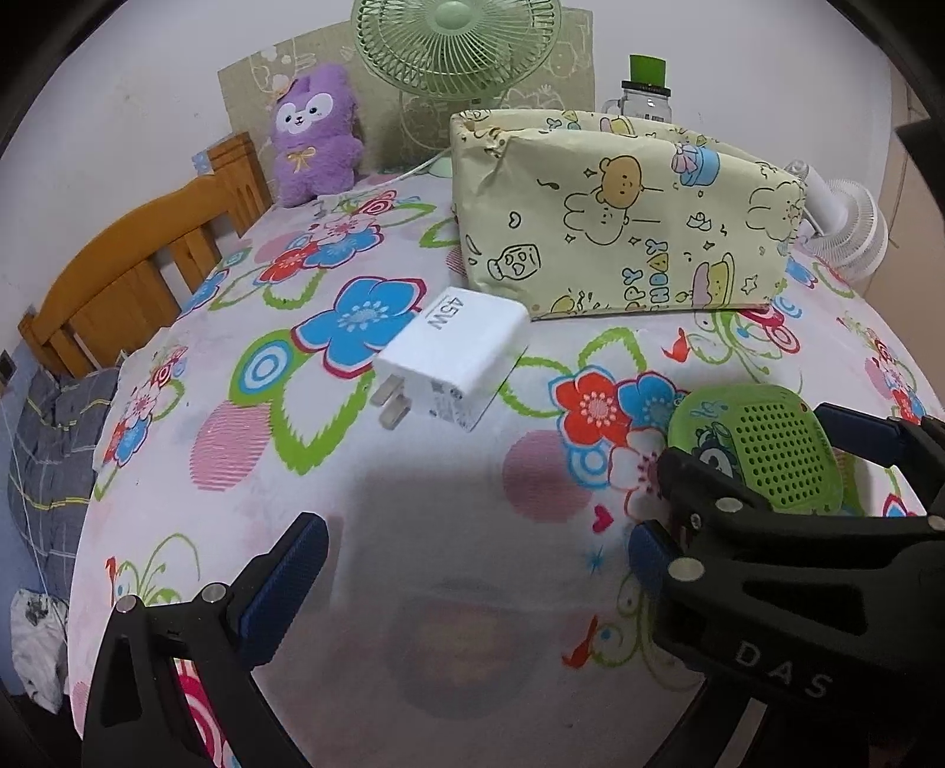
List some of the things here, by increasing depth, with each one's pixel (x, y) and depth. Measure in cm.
- yellow cartoon storage bag: [560, 214]; 13.4 cm
- white power adapter: [449, 363]; 13.6 cm

